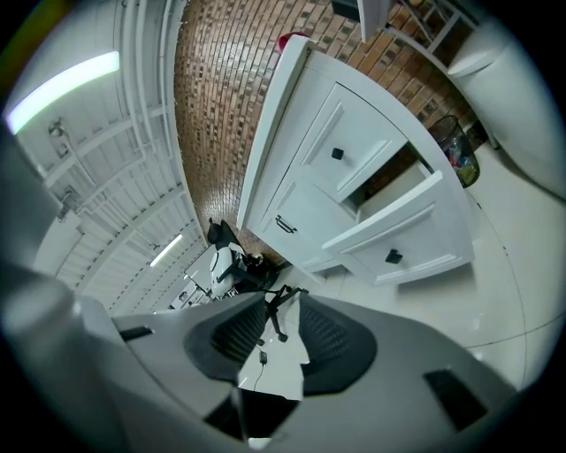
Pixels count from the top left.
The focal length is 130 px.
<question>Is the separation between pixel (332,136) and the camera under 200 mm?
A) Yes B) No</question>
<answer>B</answer>
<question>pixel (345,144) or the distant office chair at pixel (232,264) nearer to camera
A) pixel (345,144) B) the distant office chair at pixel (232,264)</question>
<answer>A</answer>
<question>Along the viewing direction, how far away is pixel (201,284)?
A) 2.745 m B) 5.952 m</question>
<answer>A</answer>
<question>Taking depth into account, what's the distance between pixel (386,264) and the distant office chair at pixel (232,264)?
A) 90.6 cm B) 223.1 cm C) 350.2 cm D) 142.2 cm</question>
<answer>A</answer>
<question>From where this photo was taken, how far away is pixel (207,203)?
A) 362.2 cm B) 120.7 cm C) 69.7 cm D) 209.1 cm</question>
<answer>D</answer>
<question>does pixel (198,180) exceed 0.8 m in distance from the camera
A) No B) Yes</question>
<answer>B</answer>
